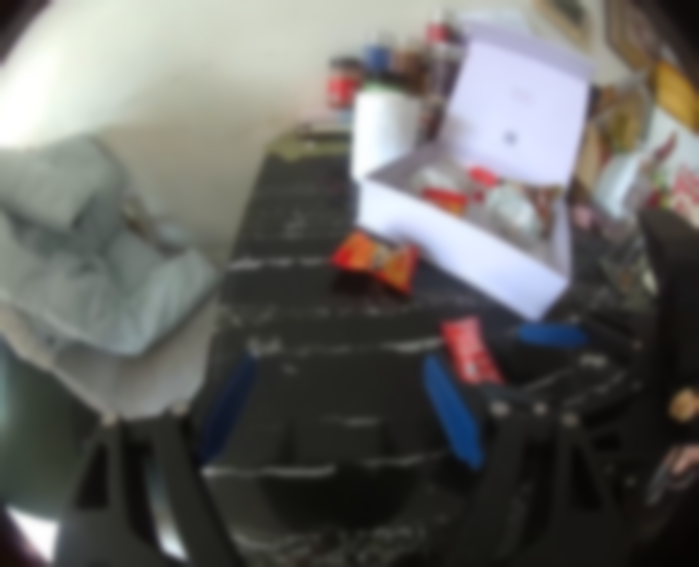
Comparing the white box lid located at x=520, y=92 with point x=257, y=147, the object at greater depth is point x=257, y=147.
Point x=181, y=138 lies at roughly 485 millimeters from the camera.
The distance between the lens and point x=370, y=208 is 271 millimeters.
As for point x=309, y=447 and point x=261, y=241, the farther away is point x=261, y=241.
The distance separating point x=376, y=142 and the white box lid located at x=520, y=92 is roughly 270 millimeters.
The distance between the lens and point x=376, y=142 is 309 millimeters.
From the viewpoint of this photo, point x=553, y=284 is 177 millimeters away.
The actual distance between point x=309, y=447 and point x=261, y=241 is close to 207 millimeters.
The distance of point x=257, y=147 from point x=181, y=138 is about 194 millimeters.
